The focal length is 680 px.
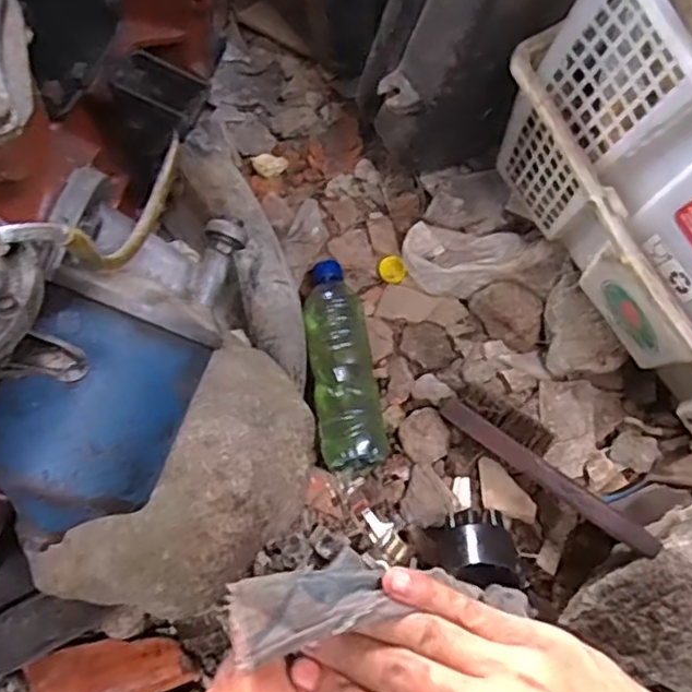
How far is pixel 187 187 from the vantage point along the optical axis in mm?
678

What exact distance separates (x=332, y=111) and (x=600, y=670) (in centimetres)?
74.9

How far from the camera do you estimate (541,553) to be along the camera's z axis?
0.669 metres

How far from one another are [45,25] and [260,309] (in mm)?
306

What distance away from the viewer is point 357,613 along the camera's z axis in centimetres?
27.7

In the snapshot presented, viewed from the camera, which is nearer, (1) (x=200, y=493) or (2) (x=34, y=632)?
(1) (x=200, y=493)

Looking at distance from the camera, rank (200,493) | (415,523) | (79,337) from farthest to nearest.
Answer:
(415,523), (200,493), (79,337)

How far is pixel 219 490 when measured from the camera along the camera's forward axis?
1.551 feet

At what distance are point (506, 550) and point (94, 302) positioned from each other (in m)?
0.423

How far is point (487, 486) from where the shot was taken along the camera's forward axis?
69.1cm

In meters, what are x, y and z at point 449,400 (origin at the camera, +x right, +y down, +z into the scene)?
(0.109, 0.057, 0.723)

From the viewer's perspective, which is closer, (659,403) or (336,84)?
(659,403)

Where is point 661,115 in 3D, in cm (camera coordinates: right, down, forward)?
(23.0, -16.8, 49.7)

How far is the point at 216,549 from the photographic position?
46.8cm

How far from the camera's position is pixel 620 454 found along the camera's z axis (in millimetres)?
704

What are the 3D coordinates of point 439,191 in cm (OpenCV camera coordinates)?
(11.0, -18.2, 80.9)

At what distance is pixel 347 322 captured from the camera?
71.7 centimetres

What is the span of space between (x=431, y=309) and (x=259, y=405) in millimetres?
308

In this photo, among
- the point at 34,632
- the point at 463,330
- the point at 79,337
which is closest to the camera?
the point at 79,337

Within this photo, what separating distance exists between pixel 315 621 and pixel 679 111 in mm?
423

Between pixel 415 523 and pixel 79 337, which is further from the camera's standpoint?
pixel 415 523

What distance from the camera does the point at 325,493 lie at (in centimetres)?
68.7

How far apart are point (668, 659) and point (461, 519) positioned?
0.209 m
